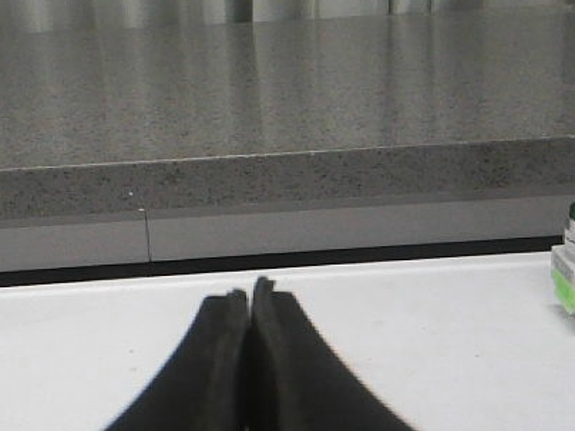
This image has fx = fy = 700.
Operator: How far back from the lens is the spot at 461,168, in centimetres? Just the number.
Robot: 52.4
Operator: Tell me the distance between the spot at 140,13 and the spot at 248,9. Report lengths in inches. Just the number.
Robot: 7.0
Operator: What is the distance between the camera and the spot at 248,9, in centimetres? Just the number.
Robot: 114.5
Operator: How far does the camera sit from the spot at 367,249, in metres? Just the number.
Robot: 0.564
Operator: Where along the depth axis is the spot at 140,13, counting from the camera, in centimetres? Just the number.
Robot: 111.2
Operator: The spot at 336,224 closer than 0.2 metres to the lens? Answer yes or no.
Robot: No
